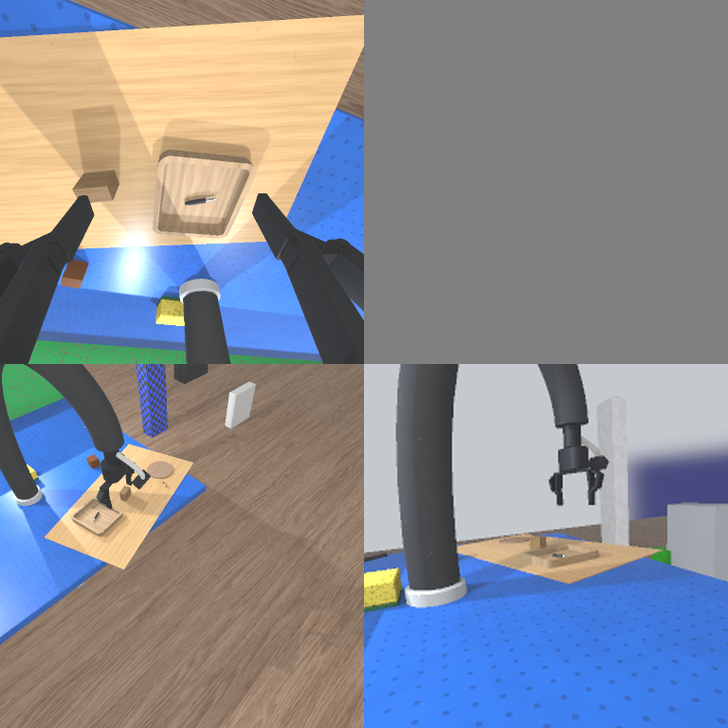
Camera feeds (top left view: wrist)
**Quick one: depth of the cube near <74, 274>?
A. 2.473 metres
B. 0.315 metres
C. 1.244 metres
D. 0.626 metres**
B.

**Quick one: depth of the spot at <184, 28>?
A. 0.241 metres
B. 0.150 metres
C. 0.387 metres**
B.

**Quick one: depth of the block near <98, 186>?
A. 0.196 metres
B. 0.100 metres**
A.

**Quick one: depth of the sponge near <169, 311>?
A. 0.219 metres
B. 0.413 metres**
B.

